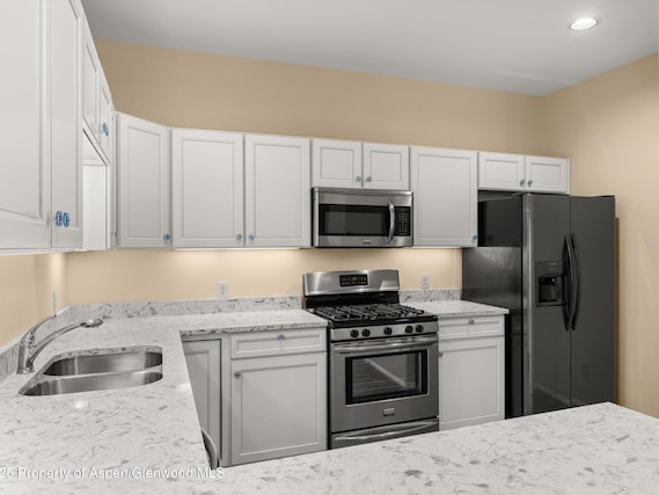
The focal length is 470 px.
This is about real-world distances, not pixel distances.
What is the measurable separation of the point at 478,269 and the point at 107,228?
2.76m

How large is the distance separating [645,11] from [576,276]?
5.73ft

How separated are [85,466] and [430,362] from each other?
8.30 feet

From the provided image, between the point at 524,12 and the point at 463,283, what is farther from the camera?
the point at 463,283

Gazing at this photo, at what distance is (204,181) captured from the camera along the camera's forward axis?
3.10 m

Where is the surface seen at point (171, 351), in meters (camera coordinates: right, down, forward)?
(-0.73, 0.49, 2.22)

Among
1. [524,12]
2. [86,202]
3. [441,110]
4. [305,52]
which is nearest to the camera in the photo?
[86,202]

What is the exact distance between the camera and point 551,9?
110 inches

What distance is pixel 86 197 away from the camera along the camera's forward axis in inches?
94.1

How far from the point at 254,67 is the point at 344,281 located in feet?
5.73

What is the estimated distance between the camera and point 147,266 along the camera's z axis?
3.30 m

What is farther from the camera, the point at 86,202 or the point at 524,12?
the point at 524,12

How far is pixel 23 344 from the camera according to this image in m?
1.80

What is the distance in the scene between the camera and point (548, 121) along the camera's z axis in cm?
433

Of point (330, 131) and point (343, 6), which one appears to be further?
point (330, 131)

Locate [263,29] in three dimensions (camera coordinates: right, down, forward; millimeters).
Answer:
(-428, -1416, 3075)

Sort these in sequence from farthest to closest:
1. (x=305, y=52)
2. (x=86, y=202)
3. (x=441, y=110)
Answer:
(x=441, y=110) → (x=305, y=52) → (x=86, y=202)

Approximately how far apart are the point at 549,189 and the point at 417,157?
1311 millimetres

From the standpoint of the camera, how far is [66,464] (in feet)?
3.44

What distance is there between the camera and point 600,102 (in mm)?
3812

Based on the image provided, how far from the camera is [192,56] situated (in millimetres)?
3400

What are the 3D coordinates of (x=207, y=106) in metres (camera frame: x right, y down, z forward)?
(-0.88, -1.02, 3.43)

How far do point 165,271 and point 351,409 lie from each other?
5.22 ft
